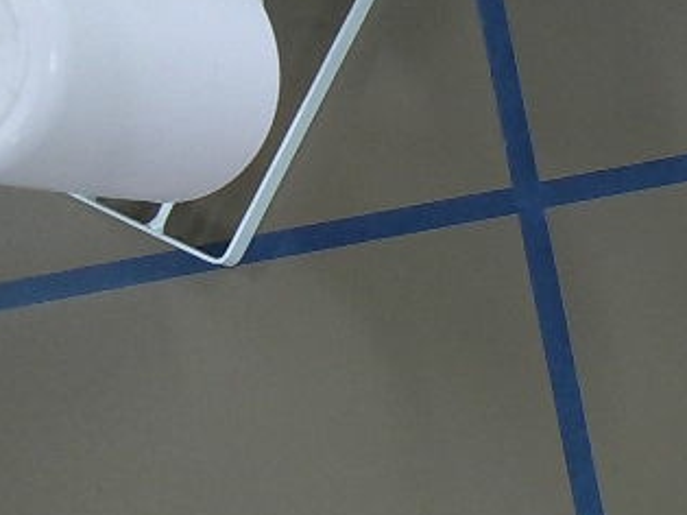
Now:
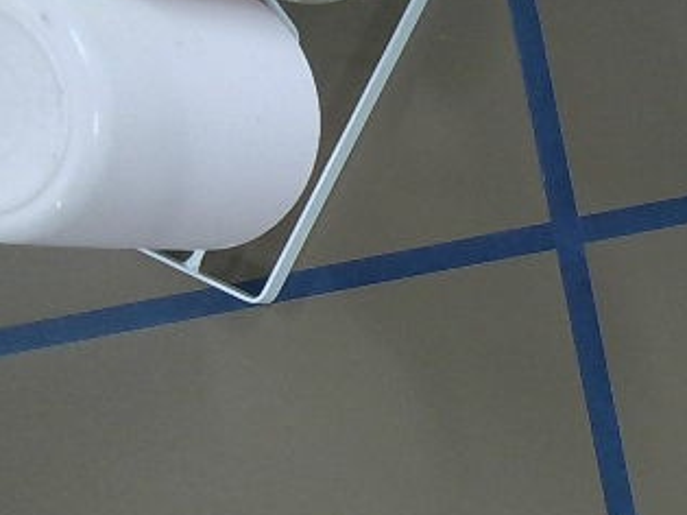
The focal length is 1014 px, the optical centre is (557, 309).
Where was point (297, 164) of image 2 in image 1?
[255, 115]
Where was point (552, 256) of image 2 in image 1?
[514, 220]
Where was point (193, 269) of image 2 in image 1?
[157, 230]
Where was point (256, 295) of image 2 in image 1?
[219, 257]
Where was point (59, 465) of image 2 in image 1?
[22, 426]
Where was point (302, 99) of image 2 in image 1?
[260, 51]
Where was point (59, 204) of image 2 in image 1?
[16, 138]
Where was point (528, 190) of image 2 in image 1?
[491, 156]
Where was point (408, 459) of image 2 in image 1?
[370, 420]
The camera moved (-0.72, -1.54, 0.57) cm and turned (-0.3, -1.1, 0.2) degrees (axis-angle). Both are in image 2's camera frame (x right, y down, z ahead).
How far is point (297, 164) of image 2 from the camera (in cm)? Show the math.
Same point in image 1: (255, 115)
Lens distortion: small
Without the rotation = (255, 115) rotated by (0.3, 1.1, -0.2) degrees = (275, 112)
Disparity in y = 112 − 164 = -52 px
Pixels from centre = 112 − 309 = -197 px
Depth = (focal length × move down − pixels from centre × move ahead) ÷ disparity = (1014 × (-1.54) − (-197) × 0.57) ÷ (-52) = (-1561.56 − (-112.29)) ÷ (-52) = -1449.27 ÷ (-52) = 27.9 cm
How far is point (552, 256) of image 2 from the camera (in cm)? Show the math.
Same point in image 1: (514, 220)
Lens distortion: small
Without the rotation = (514, 220) rotated by (0.3, 1.1, -0.2) degrees = (533, 215)
Disparity in y = 215 − 256 = -41 px
Pixels from centre = 215 − 309 = -94 px
Depth = (focal length × move down − pixels from centre × move ahead) ÷ disparity = (1014 × (-1.54) − (-94) × 0.57) ÷ (-41) = (-1561.56 − (-53.58)) ÷ (-41) = -1507.98 ÷ (-41) = 36.8 cm
